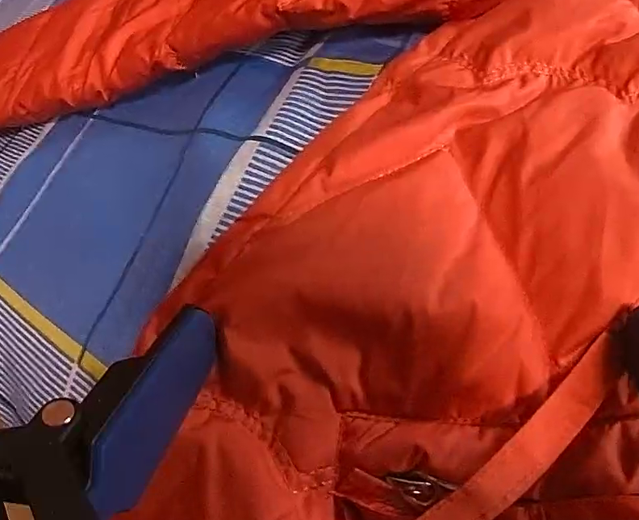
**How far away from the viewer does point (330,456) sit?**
11.2 centimetres

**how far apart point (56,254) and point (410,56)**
18.4 centimetres

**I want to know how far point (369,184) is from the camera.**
13.2 centimetres

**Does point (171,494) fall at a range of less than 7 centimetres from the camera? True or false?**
false

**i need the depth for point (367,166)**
13.7 centimetres

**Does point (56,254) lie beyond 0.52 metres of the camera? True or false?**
false

